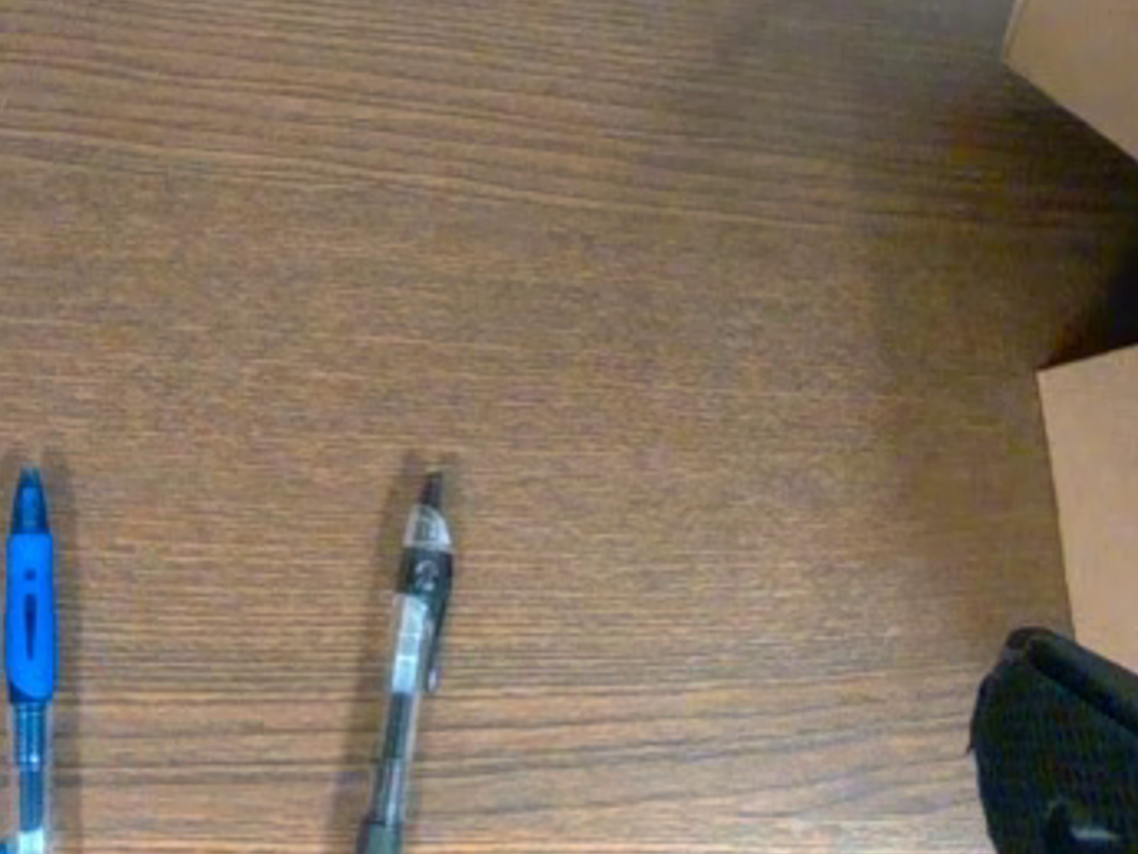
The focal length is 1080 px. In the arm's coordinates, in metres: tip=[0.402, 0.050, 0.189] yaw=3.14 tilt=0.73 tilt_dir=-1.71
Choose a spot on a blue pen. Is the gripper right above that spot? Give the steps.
Blue pen: at (31, 677)
Spot straight below the gripper: (379, 628)
Gap right in the picture ≈ -0.085 m
Gap up in the picture ≈ -0.012 m
Picture right, in the arm's axes = (cos(yaw), sin(yaw)) = (cos(3.14), sin(3.14)) = (-1.000, 0.002)
Picture up, in the arm's axes = (-sin(yaw), cos(yaw)) = (-0.002, -1.000)
Move = gap right × picture right + gap up × picture up = -0.085 × (-1.000, 0.002) + (-0.012) × (-0.002, -1.000) = (0.085, 0.012) m
Goal = tip + move = (0.402, 0.050) + (0.085, 0.012) = (0.487, 0.062) m
Distance to move = √(0.085² + 0.012²) = 0.086 m
Lined up (within 0.02 m)? 0.086 ≥ 0.02, so no
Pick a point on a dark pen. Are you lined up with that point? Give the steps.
Dark pen: at (427, 542)
Spot straight below the gripper: (379, 628)
Gap right in the picture ≈ 0.012 m
Gap up in the picture ≈ 0.023 m
Picture right, in the arm's axes = (cos(yaw), sin(yaw)) = (cos(3.14), sin(3.14)) = (-1.000, 0.002)
Picture up, in the arm's axes = (-sin(yaw), cos(yaw)) = (-0.002, -1.000)
Move = gap right × picture right + gap up × picture up = 0.012 × (-1.000, 0.002) + 0.023 × (-0.002, -1.000) = (-0.012, -0.023) m
Goal = tip + move = (0.402, 0.050) + (-0.012, -0.023) = (0.390, 0.027) m
Distance to move = √((-0.012)² + (-0.023)²) = 0.026 m
Lined up (within 0.02 m)? 0.026 ≥ 0.02, so no
